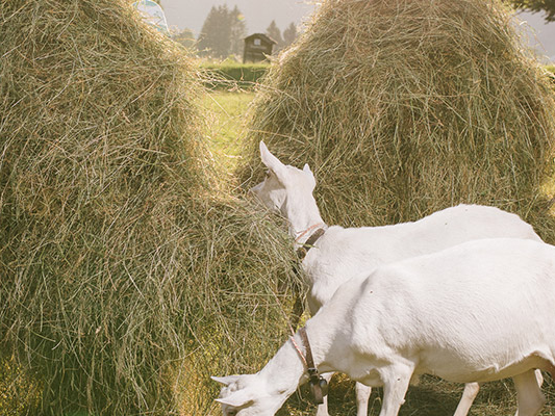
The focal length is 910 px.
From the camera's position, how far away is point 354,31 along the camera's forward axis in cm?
661

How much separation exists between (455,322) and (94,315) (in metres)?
1.79

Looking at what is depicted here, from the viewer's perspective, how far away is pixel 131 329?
454 centimetres

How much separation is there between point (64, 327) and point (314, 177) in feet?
6.94

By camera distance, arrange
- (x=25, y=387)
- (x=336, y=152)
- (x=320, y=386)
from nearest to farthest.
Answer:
(x=320, y=386), (x=25, y=387), (x=336, y=152)

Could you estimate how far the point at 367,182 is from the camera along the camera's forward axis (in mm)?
6312

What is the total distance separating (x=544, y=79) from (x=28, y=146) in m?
3.86

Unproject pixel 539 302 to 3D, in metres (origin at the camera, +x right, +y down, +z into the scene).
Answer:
(1.23, 0.45, 4.44)

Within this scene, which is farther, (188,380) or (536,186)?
(536,186)

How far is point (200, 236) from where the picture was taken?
16.0 feet

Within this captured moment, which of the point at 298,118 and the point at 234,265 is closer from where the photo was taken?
the point at 234,265

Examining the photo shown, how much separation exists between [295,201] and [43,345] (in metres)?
1.71

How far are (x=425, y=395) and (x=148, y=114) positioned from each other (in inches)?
99.9

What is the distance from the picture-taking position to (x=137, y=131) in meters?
4.98

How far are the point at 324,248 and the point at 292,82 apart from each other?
185 centimetres

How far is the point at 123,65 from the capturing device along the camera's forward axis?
511 centimetres

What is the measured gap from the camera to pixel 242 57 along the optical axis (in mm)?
30987

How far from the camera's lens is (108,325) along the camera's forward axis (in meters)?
4.61

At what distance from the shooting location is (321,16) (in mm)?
6922

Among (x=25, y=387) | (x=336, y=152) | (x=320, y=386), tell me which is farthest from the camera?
(x=336, y=152)

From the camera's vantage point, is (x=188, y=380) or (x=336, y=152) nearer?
(x=188, y=380)

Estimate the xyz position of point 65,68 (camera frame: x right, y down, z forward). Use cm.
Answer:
(-119, -79, 503)

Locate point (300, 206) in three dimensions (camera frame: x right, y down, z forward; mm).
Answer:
(133, -9, 5449)
